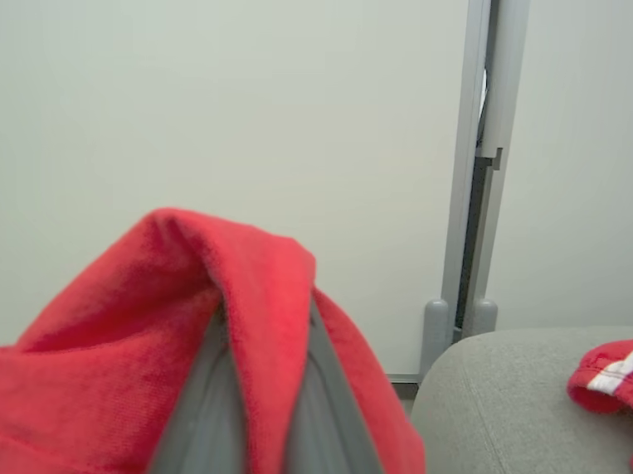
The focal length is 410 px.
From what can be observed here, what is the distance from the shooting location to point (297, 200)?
0.677 meters

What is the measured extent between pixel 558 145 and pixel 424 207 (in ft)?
0.702

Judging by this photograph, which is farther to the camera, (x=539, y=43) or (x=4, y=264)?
(x=4, y=264)

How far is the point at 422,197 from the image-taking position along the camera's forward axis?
2.230 feet

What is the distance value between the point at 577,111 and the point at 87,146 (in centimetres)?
76.2

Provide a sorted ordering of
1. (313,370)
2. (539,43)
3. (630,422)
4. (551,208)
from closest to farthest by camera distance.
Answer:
(313,370) < (630,422) < (539,43) < (551,208)

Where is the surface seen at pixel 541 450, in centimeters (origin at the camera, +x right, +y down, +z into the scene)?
(16.8, 16.1, 31.9)

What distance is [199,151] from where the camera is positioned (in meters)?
0.644

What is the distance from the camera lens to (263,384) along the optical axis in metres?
0.066

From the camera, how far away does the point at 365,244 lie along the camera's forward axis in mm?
707

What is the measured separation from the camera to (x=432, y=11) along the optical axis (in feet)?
1.909

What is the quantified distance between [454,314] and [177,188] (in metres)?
0.539

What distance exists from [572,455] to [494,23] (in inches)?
21.61

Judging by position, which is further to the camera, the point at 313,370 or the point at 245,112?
the point at 245,112

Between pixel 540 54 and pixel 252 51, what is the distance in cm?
40.9

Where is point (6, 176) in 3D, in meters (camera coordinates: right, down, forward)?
(-0.546, -0.108, 0.652)

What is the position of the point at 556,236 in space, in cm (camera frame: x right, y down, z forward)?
(38.9, 0.0, 70.8)

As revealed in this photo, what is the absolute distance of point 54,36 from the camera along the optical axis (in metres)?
0.576

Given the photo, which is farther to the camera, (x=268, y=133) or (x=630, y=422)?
(x=268, y=133)

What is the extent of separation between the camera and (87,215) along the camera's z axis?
0.680m

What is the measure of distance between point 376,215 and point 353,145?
0.400ft

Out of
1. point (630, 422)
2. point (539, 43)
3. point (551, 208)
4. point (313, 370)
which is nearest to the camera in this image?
point (313, 370)

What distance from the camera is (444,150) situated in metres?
0.652
